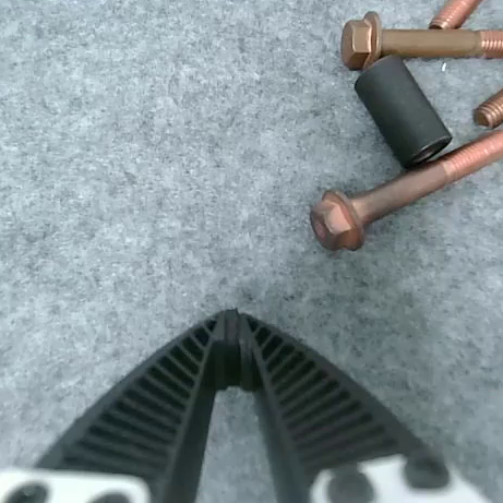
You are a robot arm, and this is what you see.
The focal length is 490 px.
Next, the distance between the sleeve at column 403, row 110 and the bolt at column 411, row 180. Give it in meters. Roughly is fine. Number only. 0.02
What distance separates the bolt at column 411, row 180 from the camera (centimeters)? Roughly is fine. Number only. 16
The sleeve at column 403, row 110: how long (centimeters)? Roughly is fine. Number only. 4
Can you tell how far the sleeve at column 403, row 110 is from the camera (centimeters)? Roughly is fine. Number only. 16
